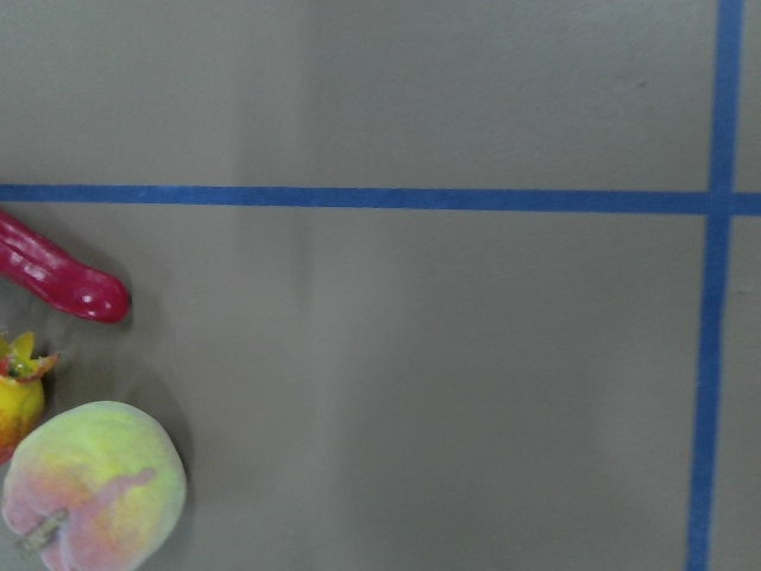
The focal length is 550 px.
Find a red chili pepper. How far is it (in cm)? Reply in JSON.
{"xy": [83, 292], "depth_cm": 29.1}
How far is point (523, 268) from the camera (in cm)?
26.1
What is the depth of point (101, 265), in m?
0.313
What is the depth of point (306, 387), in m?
0.289
